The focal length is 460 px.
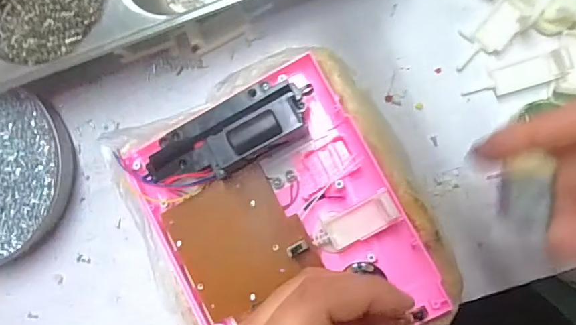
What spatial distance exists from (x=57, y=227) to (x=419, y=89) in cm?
26.6

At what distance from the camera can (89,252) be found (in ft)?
1.05

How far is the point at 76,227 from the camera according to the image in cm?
32.2

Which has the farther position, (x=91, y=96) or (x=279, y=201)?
(x=91, y=96)

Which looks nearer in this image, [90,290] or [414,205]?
[414,205]

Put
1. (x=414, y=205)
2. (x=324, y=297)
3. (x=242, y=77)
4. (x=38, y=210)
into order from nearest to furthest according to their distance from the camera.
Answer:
(x=324, y=297)
(x=414, y=205)
(x=242, y=77)
(x=38, y=210)

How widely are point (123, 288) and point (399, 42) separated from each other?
9.88 inches

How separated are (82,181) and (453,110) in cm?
25.7

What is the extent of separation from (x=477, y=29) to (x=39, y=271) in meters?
0.34

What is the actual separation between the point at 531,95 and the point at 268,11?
6.88 inches

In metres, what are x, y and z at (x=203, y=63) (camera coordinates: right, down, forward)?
(-0.059, -0.068, 0.317)

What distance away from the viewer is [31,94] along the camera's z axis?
311 mm

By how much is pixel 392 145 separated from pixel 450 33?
9.0cm

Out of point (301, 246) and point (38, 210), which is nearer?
point (301, 246)

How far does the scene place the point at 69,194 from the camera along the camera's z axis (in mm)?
321

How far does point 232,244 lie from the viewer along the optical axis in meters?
0.27

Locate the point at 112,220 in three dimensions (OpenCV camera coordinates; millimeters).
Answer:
(-124, 41, 320)

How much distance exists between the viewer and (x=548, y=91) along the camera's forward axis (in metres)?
0.29

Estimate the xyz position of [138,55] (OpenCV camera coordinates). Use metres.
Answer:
(-0.105, -0.074, 0.318)

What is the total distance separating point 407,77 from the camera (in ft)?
0.99

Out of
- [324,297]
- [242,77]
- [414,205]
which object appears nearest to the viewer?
[324,297]

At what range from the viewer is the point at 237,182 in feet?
0.89

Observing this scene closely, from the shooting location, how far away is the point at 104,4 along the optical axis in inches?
11.25
